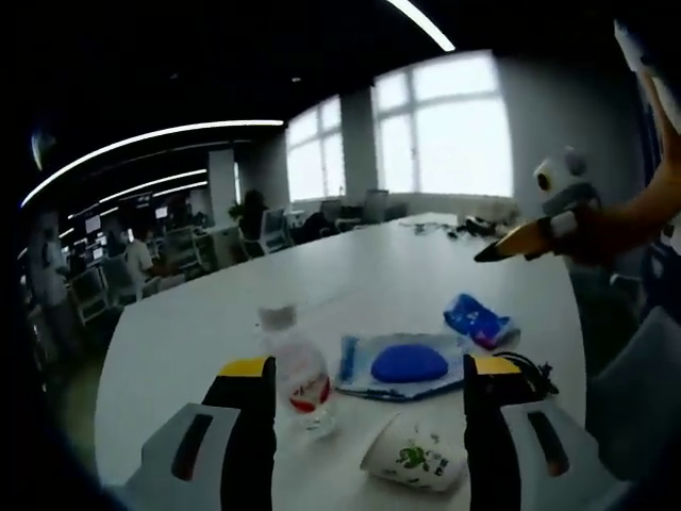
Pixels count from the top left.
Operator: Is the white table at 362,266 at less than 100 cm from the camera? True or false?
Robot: True
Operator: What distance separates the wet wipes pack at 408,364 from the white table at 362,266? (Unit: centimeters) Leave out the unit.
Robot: 48
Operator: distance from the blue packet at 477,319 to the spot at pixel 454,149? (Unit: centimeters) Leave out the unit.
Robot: 230
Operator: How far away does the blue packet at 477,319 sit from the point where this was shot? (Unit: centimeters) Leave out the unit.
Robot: 38
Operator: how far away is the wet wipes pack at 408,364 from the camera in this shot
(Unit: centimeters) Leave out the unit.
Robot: 30
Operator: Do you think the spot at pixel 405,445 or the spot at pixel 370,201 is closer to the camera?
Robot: spot at pixel 405,445
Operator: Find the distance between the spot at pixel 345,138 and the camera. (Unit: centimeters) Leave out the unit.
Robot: 305
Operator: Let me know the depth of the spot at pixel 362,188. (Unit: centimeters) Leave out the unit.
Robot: 312
